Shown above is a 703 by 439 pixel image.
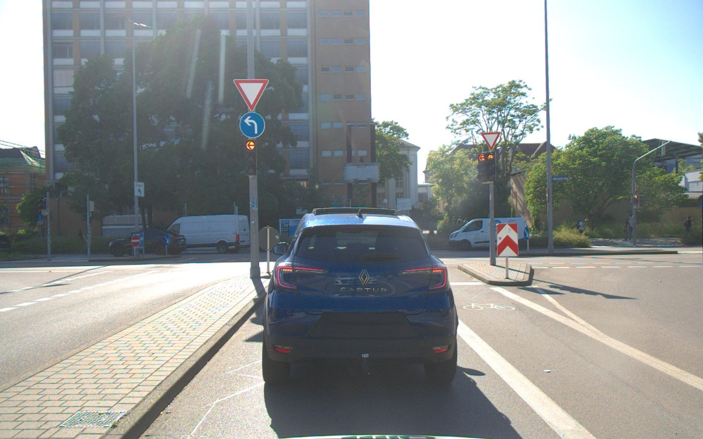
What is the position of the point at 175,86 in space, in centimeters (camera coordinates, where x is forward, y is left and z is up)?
(5007, 1537, 1046)

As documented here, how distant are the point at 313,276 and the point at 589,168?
41.1 m

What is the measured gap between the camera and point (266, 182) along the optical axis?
5315cm

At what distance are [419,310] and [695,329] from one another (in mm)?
5419

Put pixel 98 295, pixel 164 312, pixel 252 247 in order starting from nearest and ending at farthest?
1. pixel 164 312
2. pixel 98 295
3. pixel 252 247

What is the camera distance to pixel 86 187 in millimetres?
46124

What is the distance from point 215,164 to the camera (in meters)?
53.4

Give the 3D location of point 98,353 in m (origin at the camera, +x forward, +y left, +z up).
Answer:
(6.15, 2.69, -1.36)

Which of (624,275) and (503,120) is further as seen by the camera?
(503,120)

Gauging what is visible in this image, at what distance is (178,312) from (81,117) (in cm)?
4717

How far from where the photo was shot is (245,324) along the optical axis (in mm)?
8477

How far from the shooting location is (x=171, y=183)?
163 ft

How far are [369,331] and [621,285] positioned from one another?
10.1 m

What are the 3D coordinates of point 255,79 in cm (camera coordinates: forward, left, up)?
(1415, 244, 310)

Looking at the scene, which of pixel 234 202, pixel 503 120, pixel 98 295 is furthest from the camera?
pixel 503 120

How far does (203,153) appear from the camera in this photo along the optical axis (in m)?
50.6

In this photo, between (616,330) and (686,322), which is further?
(686,322)

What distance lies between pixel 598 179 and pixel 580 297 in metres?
33.4

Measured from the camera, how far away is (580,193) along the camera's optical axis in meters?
43.4

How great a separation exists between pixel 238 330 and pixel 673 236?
42856mm

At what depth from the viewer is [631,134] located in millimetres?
45606

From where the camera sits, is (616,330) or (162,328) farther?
(616,330)

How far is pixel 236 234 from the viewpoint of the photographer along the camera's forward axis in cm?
3991
